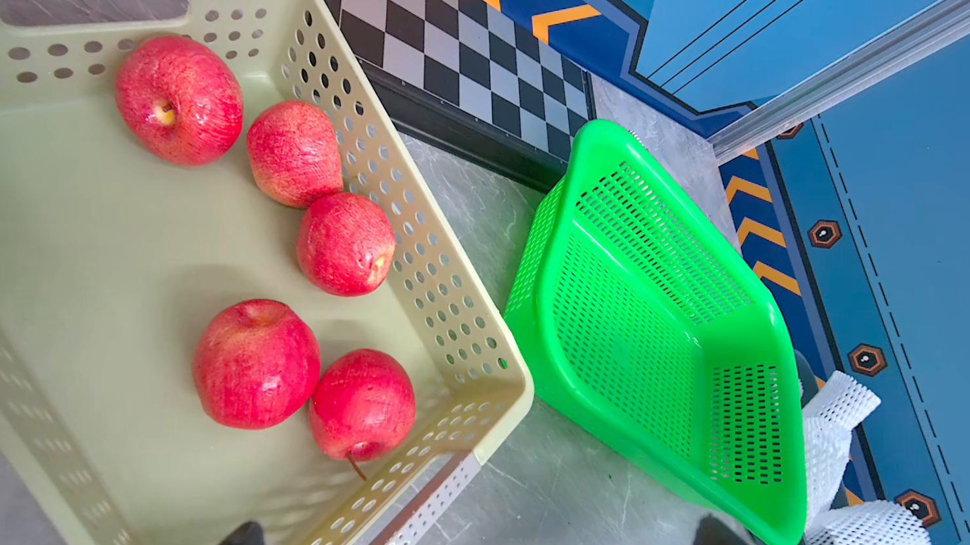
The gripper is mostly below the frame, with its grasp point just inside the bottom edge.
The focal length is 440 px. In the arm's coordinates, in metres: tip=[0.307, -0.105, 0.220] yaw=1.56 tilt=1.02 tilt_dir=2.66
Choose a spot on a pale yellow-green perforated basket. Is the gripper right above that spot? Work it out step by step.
Pale yellow-green perforated basket: pixel (42, 196)
Going straight down, the gripper lands at: (269, 510)
Offset right in the image ≈ -0.135 m
Offset up in the image ≈ 0.142 m
Image right, in the arm's axes = (cos(yaw), sin(yaw)) = (cos(1.56), sin(1.56)) = (0.011, 1.000)
Image up, in the arm's axes = (-sin(yaw), cos(yaw)) = (-1.000, 0.011)
Move = offset right * image right + offset up * image up = -0.135 * (0.011, 1.000) + 0.142 * (-1.000, 0.011) = (-0.143, -0.133) m
Goal = tip + move = (0.307, -0.105) + (-0.143, -0.133) = (0.164, -0.238) m
Distance to move = sqrt((-0.143)^2 + (-0.133)^2) = 0.195 m
Lined up (within 0.02 m)? 0.195 >= 0.02, so no
